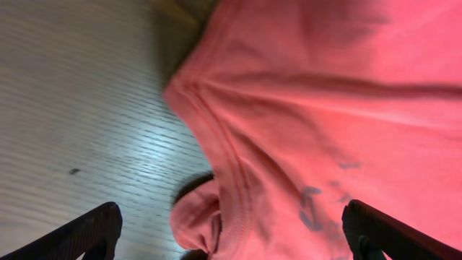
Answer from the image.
Is the cloth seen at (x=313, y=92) sitting left or right of the fingertips? -> right
Please report the distance between the lens and the cloth. Write numbers in words. -> seventeen centimetres
